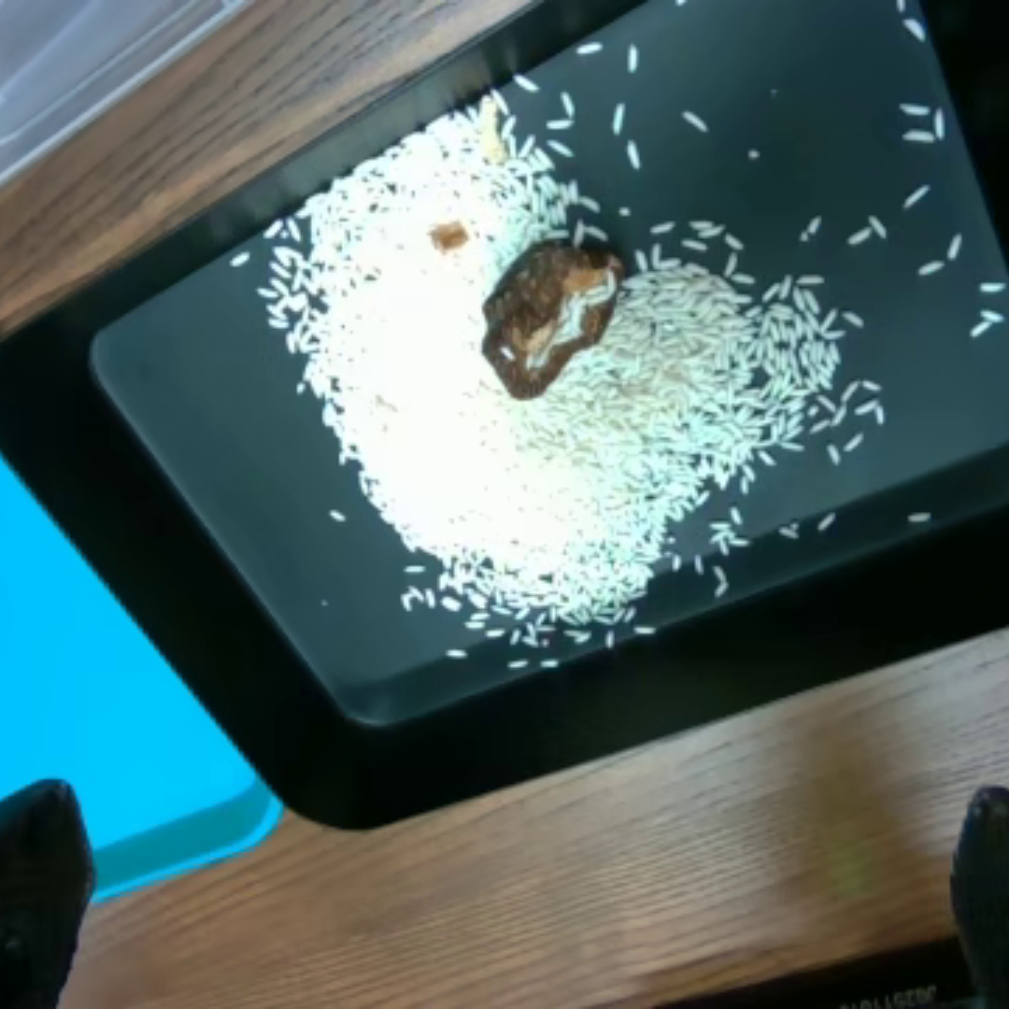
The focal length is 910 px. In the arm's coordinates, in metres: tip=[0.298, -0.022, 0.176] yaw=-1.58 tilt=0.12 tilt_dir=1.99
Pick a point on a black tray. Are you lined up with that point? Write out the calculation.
Black tray: at (161, 435)
Where the gripper would land: (588, 346)
Error right in the picture ~ -0.133 m
Error up in the picture ~ -0.038 m
Picture right, in the arm's axes = (cos(yaw), sin(yaw)) = (cos(-1.58), sin(-1.58)) = (-0.009, -1.000)
Picture up, in the arm's axes = (-sin(yaw), cos(yaw)) = (1.000, -0.009)
Move = error right * picture right + error up * picture up = -0.133 * (-0.009, -1.000) + (-0.038) * (1.000, -0.009) = (-0.037, 0.133) m
Target = tip + move = (0.298, -0.022) + (-0.037, 0.133) = (0.261, 0.111) m
Length of the move = sqrt((-0.037)**2 + 0.133**2) = 0.138 m
Lined up (within 0.02 m)? 0.138 >= 0.02, so no
